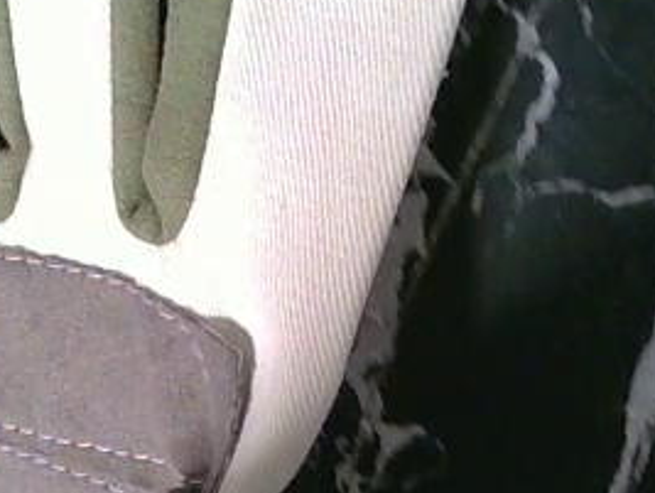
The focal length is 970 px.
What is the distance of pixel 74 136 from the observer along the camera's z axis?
132 mm

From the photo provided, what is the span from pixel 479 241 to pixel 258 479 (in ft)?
0.139

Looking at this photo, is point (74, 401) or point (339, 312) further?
point (74, 401)

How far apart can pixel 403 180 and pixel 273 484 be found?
0.044 meters

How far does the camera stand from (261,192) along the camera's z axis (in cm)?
11.8

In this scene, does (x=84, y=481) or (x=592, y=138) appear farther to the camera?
(x=84, y=481)

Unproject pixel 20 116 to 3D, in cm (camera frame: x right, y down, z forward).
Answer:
(-4.3, -1.8, 13.6)

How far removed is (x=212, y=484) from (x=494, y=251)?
0.168 ft

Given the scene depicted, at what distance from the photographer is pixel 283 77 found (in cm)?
11.4

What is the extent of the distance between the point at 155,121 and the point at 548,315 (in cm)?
5.4

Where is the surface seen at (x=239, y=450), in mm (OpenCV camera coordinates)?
(-12, 28, 128)

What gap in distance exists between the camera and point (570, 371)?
0.120 metres

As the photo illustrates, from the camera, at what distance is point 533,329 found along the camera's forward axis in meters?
0.122

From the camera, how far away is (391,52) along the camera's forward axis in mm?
111

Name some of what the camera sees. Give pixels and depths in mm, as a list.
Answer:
- glove (364, 33): 111 mm

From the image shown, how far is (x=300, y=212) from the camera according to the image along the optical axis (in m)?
0.117

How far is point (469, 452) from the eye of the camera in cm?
12.9

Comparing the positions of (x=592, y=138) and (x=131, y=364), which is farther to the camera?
(x=131, y=364)
